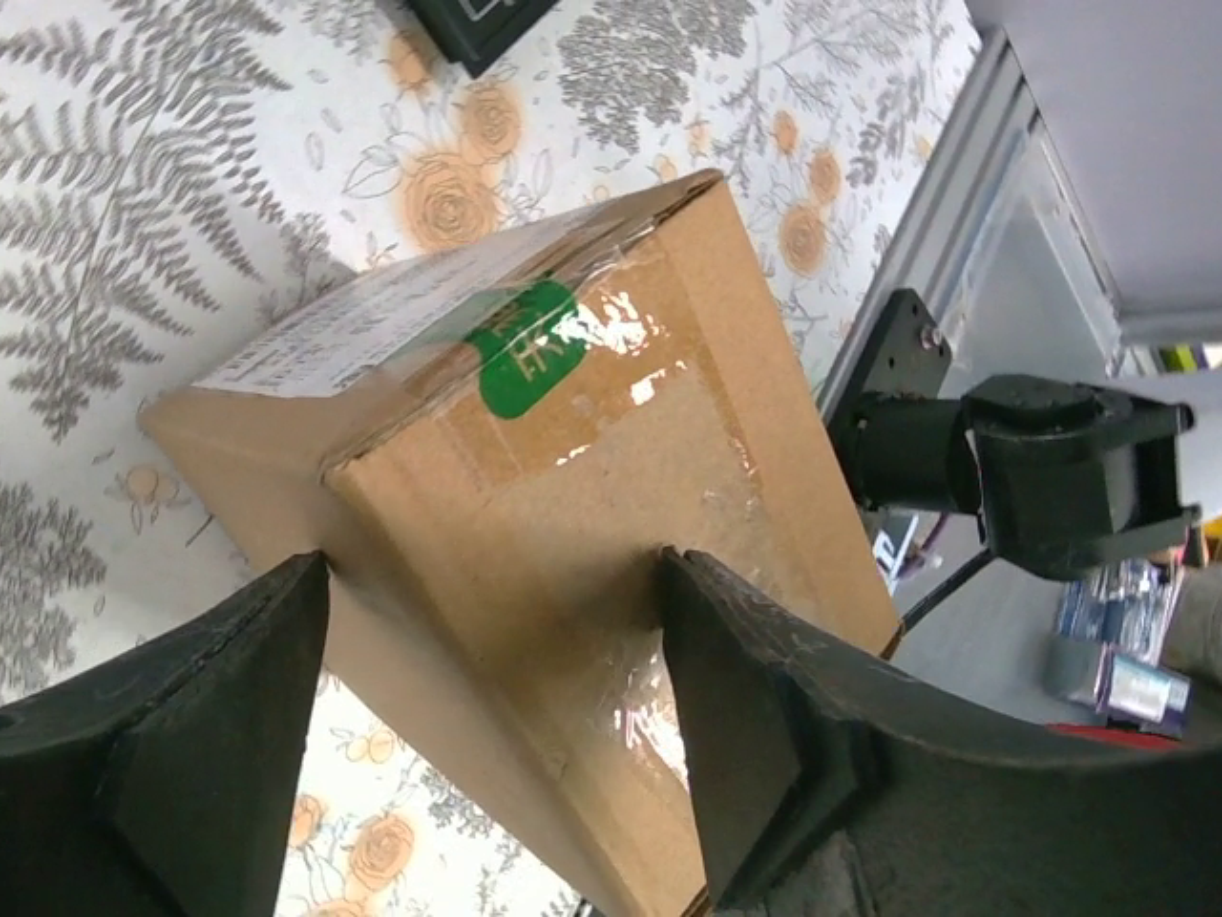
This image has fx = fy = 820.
Input: Give an estimate of the distance between the express box near (560, 421) and the green sticker near (526, 350).
Output: Estimated: 0.5 inches.
Input: The green sticker: how wide?
Output: roughly 0.6 inches
Input: What distance is the green sticker from the camera at?
Output: Looks like 5.0 inches.
